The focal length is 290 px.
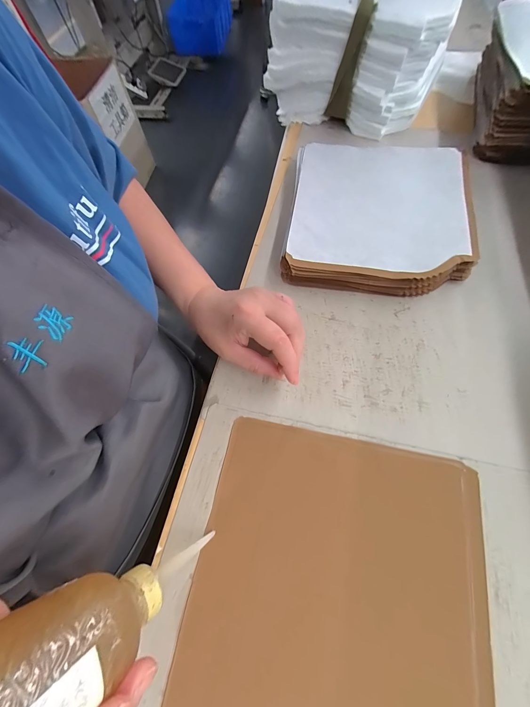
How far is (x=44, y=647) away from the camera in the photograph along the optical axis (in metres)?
0.13

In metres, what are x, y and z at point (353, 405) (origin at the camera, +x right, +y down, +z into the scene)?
(0.088, 0.052, 0.291)

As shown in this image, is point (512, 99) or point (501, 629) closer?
point (501, 629)

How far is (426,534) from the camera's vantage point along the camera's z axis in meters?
0.24

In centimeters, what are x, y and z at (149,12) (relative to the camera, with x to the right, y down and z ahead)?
(-71.7, -212.3, 182.0)

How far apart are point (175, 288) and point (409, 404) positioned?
10.52 inches

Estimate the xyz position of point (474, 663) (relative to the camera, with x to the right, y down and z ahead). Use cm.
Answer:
(14.9, 22.0, 20.7)

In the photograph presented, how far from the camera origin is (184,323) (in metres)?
0.45

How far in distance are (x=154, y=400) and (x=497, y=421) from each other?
12.56 inches

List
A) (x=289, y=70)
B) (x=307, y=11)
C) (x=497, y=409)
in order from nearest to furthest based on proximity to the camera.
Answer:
(x=497, y=409) → (x=307, y=11) → (x=289, y=70)

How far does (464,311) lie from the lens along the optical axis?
33.3 centimetres

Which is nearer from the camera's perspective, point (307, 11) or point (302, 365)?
point (302, 365)

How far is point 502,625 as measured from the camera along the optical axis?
0.21 meters

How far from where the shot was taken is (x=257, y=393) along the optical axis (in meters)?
0.30

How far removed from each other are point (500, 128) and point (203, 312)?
20.33 inches

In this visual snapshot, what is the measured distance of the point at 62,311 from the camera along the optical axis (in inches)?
6.48

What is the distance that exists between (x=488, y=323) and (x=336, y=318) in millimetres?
165

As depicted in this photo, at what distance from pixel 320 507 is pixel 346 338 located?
171mm

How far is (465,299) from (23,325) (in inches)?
16.13

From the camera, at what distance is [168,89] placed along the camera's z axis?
1898 millimetres

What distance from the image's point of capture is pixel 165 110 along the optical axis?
1710mm

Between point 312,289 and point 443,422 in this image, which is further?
point 312,289

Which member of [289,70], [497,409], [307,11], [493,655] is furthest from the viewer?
[289,70]
